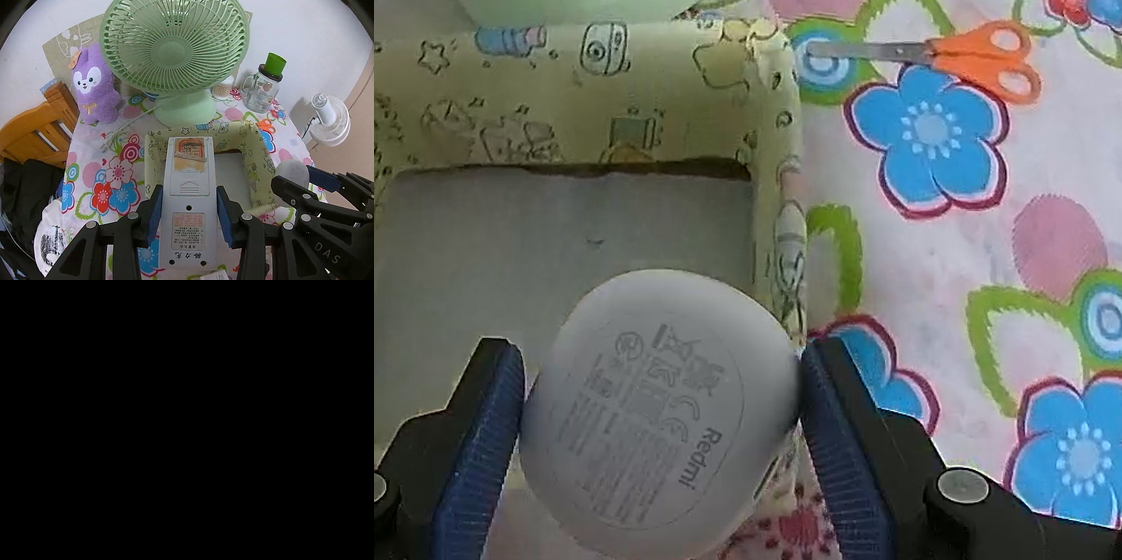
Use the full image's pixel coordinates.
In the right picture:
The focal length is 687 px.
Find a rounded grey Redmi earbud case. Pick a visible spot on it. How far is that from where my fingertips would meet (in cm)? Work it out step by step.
Where the fingertips would meet: pixel (665, 370), depth: about 12.9 cm
Rounded grey Redmi earbud case: pixel (659, 427), depth: about 10.7 cm
Ahead = object depth - fingertip depth = 10.7 - 12.9 = -2.2 cm
Right of the fingertips: about -0.1 cm
Down from the fingertips: about 0.4 cm
Straight-line distance = sqrt(ahead^2 + right^2 + down^2) = sqrt((-2.2)^2 + (-0.1)^2 + 0.4^2) = 2.2 cm
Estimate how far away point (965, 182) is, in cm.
30.4
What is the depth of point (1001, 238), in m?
0.289
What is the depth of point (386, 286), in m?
0.297
